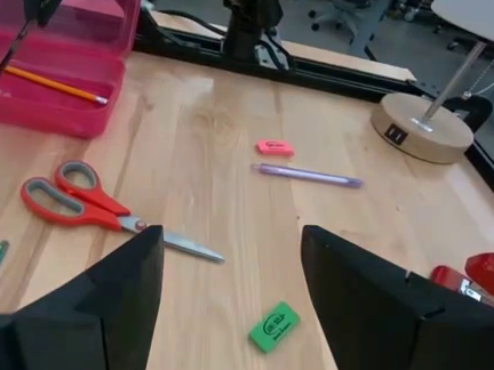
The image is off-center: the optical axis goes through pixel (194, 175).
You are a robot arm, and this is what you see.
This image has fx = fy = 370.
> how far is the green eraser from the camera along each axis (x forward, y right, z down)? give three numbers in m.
(0.294, 0.067, 0.117)
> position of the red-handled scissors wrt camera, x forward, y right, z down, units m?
(0.336, -0.090, 0.030)
